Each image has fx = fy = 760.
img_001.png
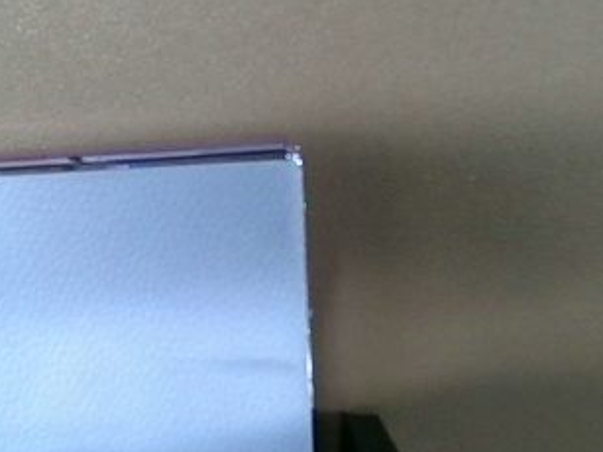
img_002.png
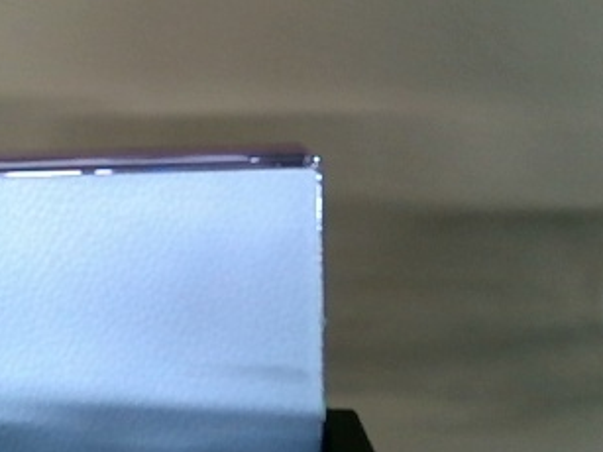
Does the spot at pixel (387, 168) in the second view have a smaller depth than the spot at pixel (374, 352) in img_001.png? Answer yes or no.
no
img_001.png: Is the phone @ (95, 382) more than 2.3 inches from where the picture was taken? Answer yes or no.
yes
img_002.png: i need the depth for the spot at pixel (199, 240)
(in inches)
~5.2 inches
